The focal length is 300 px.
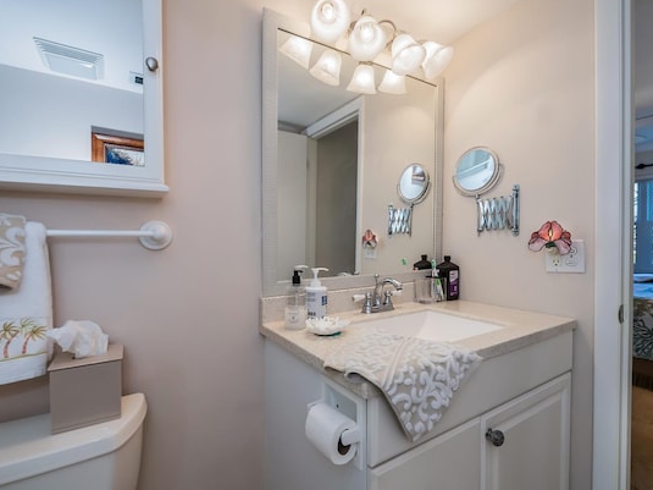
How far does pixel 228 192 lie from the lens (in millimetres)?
990

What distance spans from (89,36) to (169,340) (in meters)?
0.86

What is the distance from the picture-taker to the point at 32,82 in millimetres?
699

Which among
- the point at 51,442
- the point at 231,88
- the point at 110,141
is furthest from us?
the point at 231,88

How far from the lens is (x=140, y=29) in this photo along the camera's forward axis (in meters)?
0.82

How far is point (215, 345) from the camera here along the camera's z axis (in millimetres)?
970

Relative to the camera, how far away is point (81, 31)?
75 cm

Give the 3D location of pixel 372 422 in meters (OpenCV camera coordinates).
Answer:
(0.09, 0.35, 0.61)

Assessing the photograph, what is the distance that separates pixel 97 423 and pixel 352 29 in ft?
4.85

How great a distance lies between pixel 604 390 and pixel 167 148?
5.30 ft

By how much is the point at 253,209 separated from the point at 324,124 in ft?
1.50

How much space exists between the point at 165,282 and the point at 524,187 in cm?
136

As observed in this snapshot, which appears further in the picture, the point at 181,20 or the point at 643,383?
the point at 643,383

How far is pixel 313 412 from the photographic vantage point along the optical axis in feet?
2.15

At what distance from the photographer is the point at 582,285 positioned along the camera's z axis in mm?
1096

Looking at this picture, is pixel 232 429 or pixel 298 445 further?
pixel 232 429

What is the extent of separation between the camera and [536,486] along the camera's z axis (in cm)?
99

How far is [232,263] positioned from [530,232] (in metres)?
1.14

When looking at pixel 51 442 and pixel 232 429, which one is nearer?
pixel 51 442

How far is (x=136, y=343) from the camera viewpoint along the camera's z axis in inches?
33.4

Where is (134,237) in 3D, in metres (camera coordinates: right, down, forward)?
(-0.55, -0.02, 0.85)

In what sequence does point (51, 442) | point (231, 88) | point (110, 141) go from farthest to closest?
1. point (231, 88)
2. point (110, 141)
3. point (51, 442)

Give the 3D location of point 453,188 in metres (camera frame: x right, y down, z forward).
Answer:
(0.61, -0.27, 1.49)
